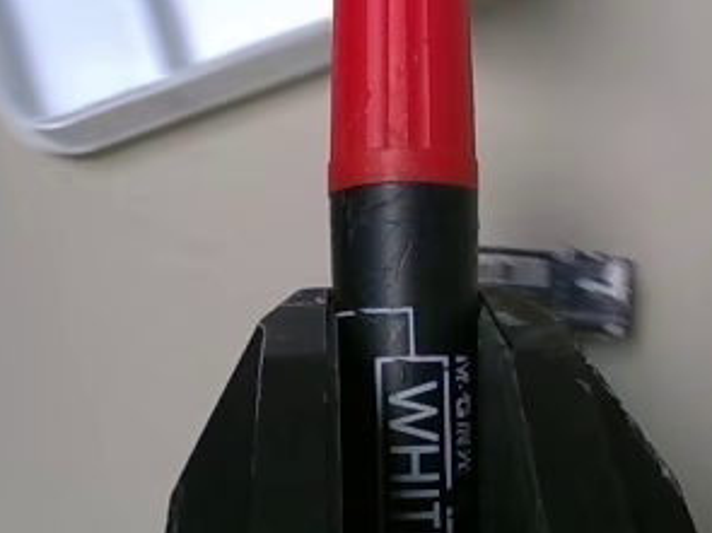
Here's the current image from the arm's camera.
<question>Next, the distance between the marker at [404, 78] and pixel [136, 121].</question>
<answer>0.105 metres</answer>
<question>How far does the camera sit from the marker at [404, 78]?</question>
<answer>0.113 metres</answer>
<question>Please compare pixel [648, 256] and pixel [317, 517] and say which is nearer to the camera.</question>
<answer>Pixel [317, 517]</answer>
